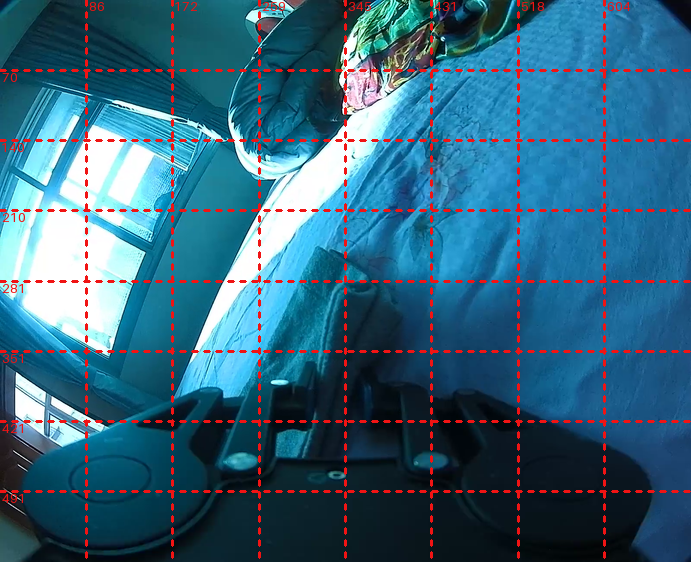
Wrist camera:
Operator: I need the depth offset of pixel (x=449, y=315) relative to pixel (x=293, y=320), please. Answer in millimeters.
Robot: -98mm
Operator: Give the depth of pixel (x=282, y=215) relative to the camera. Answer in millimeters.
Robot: 643mm
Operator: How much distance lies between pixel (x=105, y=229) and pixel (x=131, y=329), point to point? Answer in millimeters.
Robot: 643mm
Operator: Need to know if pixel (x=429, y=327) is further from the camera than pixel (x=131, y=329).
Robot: no
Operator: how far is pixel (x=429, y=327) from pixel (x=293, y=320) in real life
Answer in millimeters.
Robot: 116mm
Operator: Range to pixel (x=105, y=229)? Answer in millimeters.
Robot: 1562mm
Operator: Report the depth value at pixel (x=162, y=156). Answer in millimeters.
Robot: 1841mm
